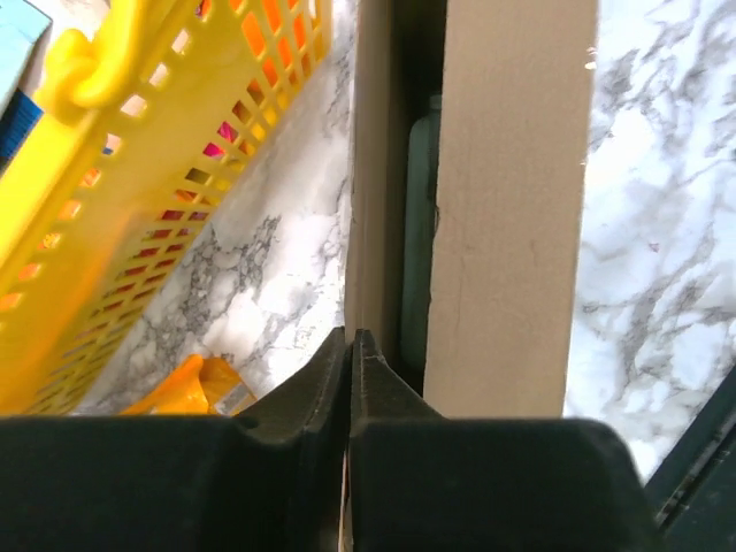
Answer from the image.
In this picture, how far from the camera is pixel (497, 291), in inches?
That's 7.0 inches.
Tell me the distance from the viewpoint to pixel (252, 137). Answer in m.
0.322 metres from the camera.
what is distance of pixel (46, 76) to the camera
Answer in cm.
Estimated at 12.2 centimetres.
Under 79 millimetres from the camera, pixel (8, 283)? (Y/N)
N
